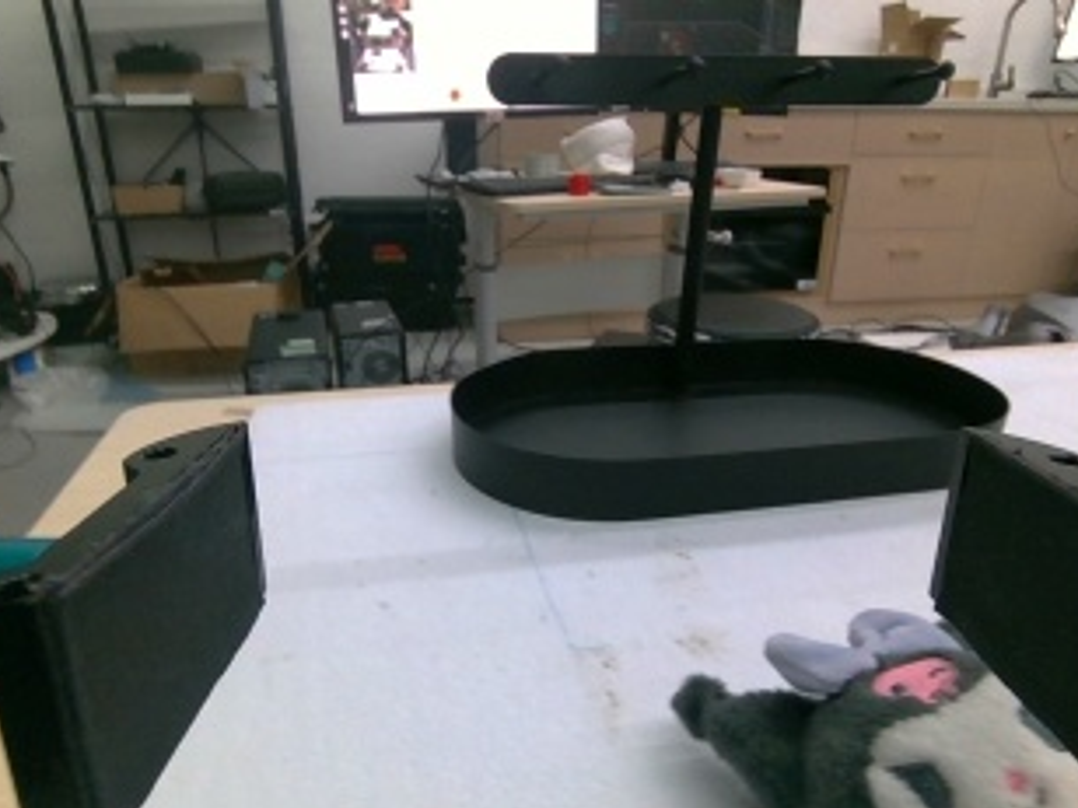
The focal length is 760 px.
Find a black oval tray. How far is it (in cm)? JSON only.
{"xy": [607, 431], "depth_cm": 42.8}
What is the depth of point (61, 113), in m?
2.74
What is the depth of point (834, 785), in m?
0.16
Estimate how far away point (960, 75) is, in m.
3.18
